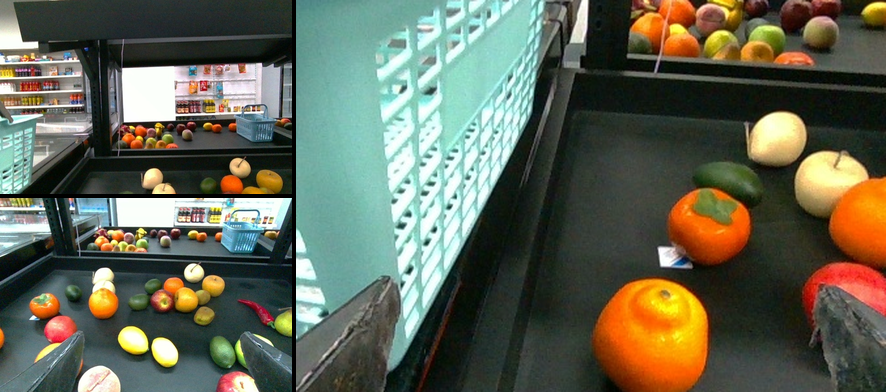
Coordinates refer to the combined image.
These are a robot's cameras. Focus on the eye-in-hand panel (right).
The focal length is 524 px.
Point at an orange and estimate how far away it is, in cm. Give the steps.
Pixel: (652, 337)
Opposite edges: (592, 339), (709, 339)
Apparent span = 709 - 592 = 117 px
Actual span: about 9.5 cm
Distance from the camera = focal length * actual span / apparent span = 524 * 9.5 / 117 = 42.5 cm
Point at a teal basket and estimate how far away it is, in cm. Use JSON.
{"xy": [339, 105], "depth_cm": 16.1}
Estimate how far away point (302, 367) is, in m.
0.072
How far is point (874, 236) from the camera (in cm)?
57.1
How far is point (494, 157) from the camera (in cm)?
43.5
